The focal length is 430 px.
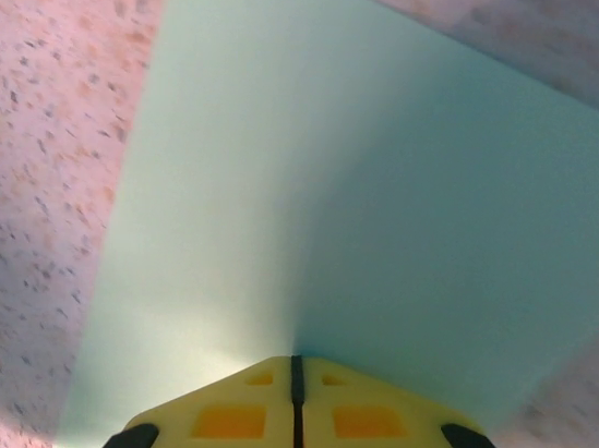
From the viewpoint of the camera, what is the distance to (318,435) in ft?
0.198

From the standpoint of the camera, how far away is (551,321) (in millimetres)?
71

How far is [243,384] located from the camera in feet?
0.249

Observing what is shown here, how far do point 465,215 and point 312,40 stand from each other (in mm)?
39

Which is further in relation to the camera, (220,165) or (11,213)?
(11,213)

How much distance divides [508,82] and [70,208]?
10.5cm

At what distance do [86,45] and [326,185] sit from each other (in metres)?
0.063

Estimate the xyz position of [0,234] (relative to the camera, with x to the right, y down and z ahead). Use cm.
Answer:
(-9.1, 0.3, 12.8)

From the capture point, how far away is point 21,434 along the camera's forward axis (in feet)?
0.524

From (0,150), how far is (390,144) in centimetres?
10.8

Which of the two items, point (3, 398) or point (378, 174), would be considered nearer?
point (378, 174)

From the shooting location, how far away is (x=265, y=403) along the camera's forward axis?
0.228 feet

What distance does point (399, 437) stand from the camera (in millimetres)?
61

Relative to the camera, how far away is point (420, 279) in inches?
3.06

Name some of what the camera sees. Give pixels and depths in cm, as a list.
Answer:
- paper [356,195]: 7.8 cm

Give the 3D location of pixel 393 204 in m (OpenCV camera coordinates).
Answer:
(0.017, -0.003, 0.076)

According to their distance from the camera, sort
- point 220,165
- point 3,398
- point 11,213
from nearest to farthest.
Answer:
point 220,165 → point 11,213 → point 3,398

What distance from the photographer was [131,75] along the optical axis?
0.298 ft
